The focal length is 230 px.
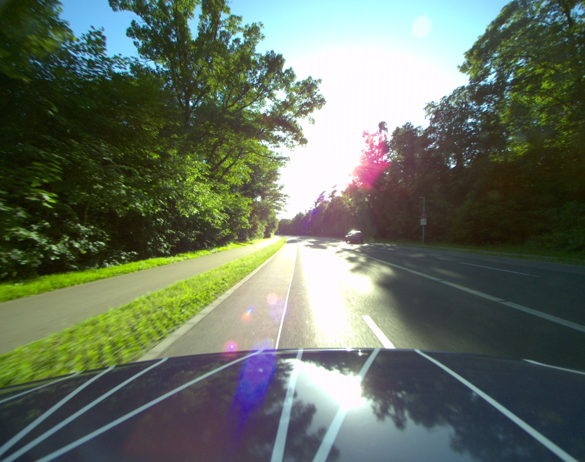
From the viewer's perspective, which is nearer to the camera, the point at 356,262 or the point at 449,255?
the point at 356,262

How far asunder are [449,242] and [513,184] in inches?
384

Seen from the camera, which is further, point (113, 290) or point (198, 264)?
point (198, 264)

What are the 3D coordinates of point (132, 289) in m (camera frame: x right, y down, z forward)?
(-4.96, 1.85, 7.21)

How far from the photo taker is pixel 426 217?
24627 millimetres

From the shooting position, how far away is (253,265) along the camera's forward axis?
11.9m

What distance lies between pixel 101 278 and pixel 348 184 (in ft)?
167

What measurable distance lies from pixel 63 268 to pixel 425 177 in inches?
1304

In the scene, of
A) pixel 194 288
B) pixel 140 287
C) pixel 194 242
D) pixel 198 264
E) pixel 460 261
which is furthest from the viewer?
pixel 194 242

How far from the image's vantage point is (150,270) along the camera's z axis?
1088 centimetres

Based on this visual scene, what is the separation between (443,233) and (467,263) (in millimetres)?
20975

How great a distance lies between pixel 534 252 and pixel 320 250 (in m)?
14.4

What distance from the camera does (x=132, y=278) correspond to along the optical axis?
9151 millimetres

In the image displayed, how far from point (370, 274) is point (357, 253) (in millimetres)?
8697

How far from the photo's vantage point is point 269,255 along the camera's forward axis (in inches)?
684

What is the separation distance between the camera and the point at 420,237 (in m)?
29.7

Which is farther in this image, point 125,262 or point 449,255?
point 449,255

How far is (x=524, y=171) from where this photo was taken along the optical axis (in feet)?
66.0

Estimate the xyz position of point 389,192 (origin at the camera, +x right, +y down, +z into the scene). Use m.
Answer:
(17.50, -6.88, 40.06)

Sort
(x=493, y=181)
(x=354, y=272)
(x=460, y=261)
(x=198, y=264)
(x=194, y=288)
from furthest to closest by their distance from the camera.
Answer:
(x=493, y=181), (x=198, y=264), (x=460, y=261), (x=354, y=272), (x=194, y=288)

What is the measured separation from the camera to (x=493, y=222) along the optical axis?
17846 millimetres

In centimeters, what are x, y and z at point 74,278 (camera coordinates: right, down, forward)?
(-745, 164, 804)

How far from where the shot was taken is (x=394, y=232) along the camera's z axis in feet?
124
